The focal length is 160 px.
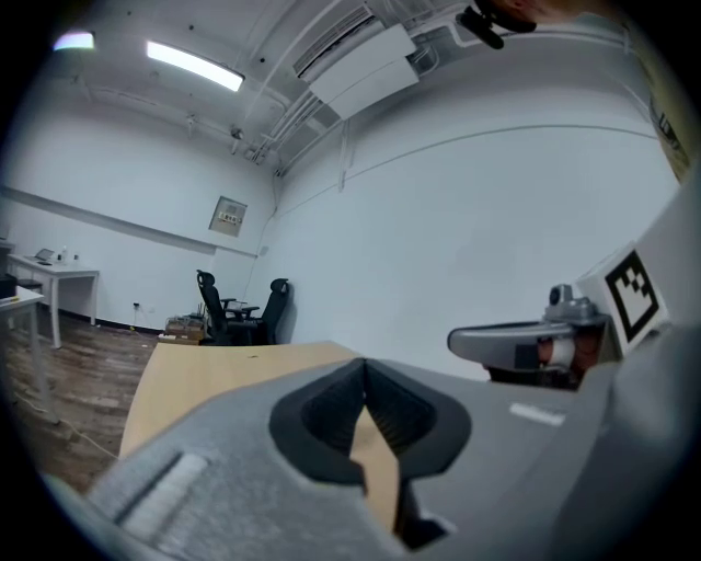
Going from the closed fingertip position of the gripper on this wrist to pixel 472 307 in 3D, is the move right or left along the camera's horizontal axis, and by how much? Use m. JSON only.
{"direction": "right", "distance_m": 0.488}

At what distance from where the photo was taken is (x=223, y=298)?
6.772ft

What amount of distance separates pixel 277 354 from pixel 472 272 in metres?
0.981

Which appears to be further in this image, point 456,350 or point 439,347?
point 439,347

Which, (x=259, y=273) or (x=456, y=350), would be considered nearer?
(x=456, y=350)

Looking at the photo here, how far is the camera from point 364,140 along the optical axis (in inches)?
52.73

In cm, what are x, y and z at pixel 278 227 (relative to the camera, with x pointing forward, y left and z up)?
(221.0, 112.0, 73.7)

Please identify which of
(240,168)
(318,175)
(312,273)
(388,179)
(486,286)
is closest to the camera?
(486,286)

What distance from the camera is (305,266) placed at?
1519 mm

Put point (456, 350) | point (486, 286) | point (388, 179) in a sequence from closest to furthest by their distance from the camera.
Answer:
point (456, 350) → point (486, 286) → point (388, 179)

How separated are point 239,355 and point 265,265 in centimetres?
190.6

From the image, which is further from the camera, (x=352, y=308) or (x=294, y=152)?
(x=294, y=152)

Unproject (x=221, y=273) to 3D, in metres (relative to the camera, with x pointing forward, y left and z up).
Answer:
(2.032, 1.965, 0.071)

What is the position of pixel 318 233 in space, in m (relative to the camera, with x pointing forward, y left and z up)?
(1.477, 0.350, 0.410)

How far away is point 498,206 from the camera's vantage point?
0.585 meters

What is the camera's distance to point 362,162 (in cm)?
128.4

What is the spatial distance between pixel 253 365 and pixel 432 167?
4.512 feet

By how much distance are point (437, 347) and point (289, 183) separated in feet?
9.315

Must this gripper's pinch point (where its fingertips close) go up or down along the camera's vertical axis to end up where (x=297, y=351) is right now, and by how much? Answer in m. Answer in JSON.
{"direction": "down", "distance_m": 0.339}

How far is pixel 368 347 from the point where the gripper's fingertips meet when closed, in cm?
88.3

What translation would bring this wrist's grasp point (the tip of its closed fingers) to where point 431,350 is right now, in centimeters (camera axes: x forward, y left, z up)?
(58.2, -33.7, -28.0)

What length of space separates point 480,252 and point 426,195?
1.453 ft

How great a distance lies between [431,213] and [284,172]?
271.0 centimetres

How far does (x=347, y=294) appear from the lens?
1106 millimetres

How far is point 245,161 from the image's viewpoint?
6.627 ft

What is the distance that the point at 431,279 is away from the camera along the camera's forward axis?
30.02 inches

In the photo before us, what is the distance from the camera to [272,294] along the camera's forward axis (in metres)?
1.689
